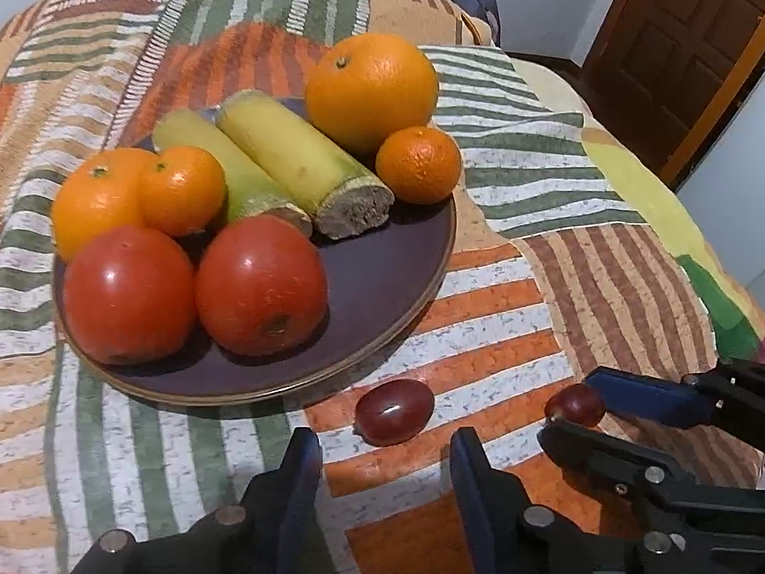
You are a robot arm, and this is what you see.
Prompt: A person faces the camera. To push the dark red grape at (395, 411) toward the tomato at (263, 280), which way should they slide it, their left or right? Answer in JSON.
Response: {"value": "right"}

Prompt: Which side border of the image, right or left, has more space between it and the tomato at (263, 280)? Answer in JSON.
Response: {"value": "right"}

